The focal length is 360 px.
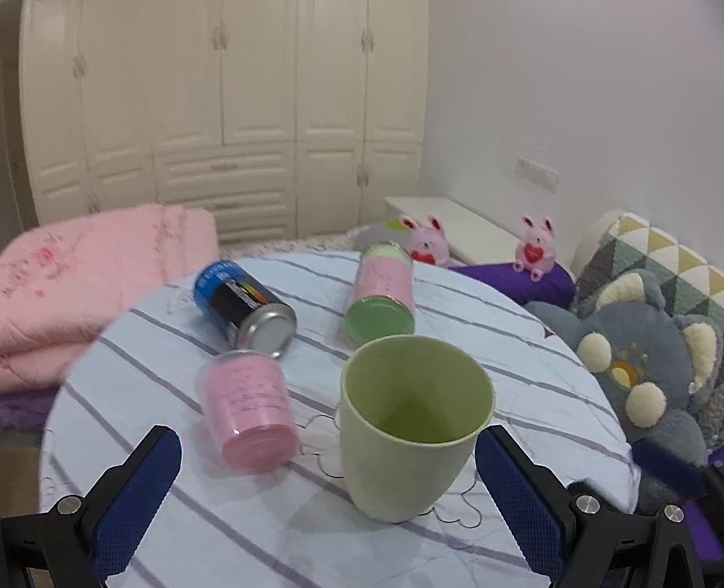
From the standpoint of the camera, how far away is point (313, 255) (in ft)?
1.744

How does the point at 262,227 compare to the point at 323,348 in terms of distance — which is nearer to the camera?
the point at 323,348

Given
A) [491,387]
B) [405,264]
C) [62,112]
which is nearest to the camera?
[491,387]

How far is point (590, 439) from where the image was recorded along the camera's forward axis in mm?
254

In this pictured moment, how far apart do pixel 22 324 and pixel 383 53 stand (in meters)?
2.122

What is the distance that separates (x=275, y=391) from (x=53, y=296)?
82.0cm

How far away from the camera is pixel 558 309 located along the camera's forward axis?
810mm

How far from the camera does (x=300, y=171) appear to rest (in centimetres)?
195.5

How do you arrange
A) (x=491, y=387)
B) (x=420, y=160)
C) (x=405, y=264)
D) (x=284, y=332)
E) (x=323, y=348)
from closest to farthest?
(x=491, y=387)
(x=284, y=332)
(x=323, y=348)
(x=405, y=264)
(x=420, y=160)

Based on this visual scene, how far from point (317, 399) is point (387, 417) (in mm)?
91

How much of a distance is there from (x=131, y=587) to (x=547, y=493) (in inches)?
8.75

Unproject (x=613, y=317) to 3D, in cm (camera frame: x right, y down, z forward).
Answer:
(59.6, 3.9, 69.0)

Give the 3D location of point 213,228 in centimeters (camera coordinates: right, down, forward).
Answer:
(-61.2, -28.2, 138.2)

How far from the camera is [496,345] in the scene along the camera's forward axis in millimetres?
371

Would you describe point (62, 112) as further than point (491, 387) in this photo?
Yes

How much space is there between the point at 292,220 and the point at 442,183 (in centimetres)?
91.5

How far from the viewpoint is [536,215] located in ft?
4.413

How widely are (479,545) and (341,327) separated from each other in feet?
0.840

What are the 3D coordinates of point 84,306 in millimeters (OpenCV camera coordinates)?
(-634, 14, 643)

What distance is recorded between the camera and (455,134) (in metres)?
1.788

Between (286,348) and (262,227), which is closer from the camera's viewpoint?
(286,348)

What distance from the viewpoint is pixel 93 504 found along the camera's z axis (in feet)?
0.177

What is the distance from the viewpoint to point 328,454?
0.781ft
